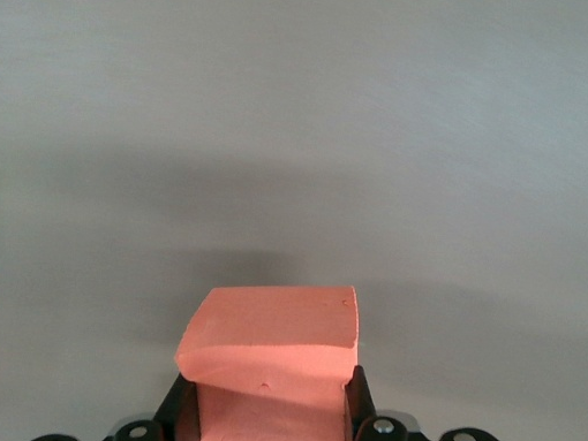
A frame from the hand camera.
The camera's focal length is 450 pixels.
(1) Determine whether pixel (339, 85) is located at a distance greater than 20 in from the camera. True or false?
Solution: false
(2) distance camera pixel (497, 162)
(Unit: inches)
Solution: The image puts pixel (497, 162) at a depth of 10.3 in.
(3) Tell me if pixel (210, 246) is beyond 5 in from the camera. True or false?
Solution: true
(4) the depth at pixel (12, 310)? (Unit: inches)
Solution: Judging by eye, pixel (12, 310) is 12.5 in from the camera.
(5) How far does pixel (392, 237) lie from the point of view of this shot? (Unit: inches)
Solution: The camera is separated from pixel (392, 237) by 10.9 in.
(6) What's the camera depth reading for pixel (52, 96)? (Unit: inches)
Solution: Along the camera's viewing axis, pixel (52, 96) is 11.3 in out.
